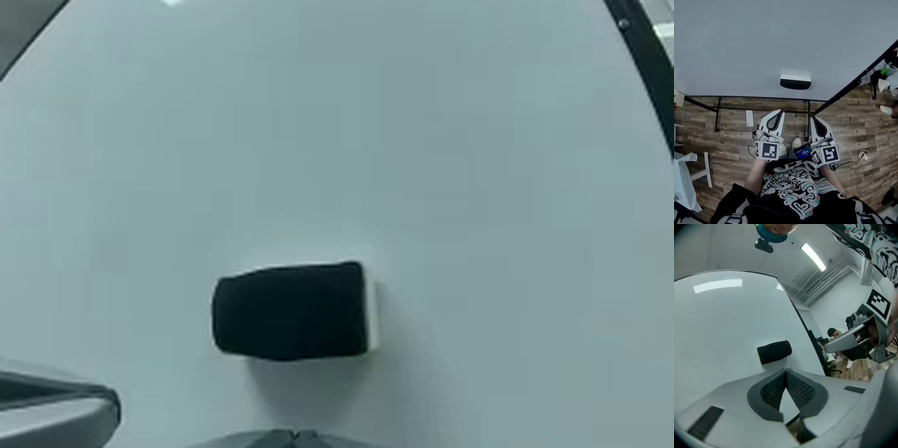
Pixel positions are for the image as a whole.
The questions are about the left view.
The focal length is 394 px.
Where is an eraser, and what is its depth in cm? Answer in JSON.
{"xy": [295, 310], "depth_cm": 21.8}
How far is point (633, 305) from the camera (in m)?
0.158
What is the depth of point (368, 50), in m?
0.260
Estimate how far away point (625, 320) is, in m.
0.159
